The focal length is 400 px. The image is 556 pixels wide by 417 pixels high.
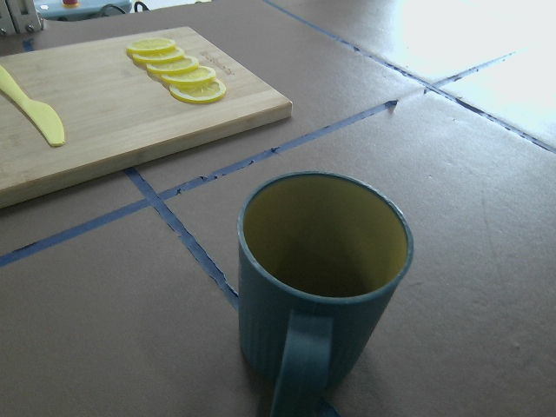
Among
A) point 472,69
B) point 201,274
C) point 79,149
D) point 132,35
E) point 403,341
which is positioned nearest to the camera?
point 403,341

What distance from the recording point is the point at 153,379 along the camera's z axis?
22.6 cm

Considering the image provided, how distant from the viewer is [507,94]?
1.784 ft

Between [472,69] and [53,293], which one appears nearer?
[53,293]

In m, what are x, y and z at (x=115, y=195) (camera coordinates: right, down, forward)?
(-0.133, -0.013, 0.331)

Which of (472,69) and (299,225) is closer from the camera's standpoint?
(299,225)

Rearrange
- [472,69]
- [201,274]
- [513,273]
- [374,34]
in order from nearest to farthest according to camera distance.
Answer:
[201,274]
[513,273]
[472,69]
[374,34]

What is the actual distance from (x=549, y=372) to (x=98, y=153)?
36.7cm

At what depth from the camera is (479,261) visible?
0.314 metres

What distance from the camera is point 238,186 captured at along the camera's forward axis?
0.353m

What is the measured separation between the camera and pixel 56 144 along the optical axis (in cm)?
34.3

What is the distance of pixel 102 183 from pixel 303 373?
0.257m

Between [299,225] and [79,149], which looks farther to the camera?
[79,149]

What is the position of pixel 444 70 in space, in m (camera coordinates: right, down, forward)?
(0.238, -0.201, 0.580)

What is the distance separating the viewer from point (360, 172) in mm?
385

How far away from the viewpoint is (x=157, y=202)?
0.330 meters

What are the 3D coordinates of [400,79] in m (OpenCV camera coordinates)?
(0.165, -0.177, 0.544)

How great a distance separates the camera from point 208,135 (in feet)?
1.280

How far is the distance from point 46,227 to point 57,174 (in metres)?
0.046

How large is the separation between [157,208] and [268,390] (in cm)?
16.8

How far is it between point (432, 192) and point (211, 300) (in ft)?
0.745

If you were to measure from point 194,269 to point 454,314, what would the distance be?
0.182 meters

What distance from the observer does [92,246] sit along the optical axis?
29.0 cm
